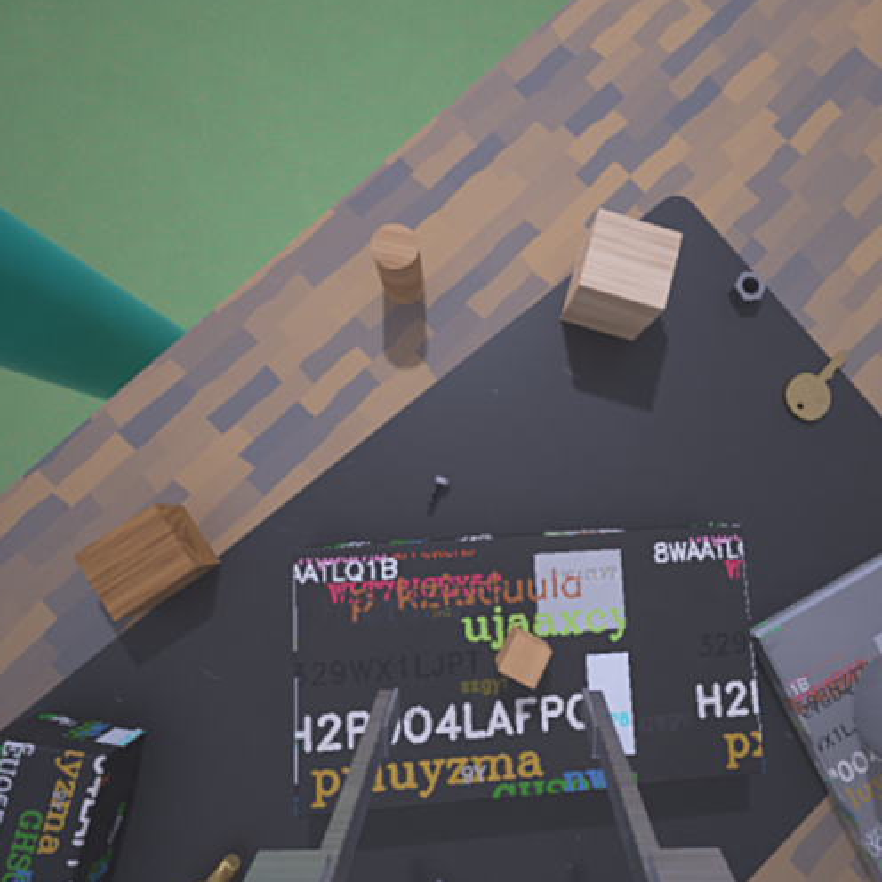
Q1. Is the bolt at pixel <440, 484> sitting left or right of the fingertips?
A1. left

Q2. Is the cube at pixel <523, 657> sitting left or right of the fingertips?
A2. right

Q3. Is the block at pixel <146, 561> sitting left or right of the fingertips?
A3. left

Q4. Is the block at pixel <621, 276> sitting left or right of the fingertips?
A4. right

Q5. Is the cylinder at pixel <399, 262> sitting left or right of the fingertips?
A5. left

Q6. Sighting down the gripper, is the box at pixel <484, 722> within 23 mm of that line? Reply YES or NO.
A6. NO

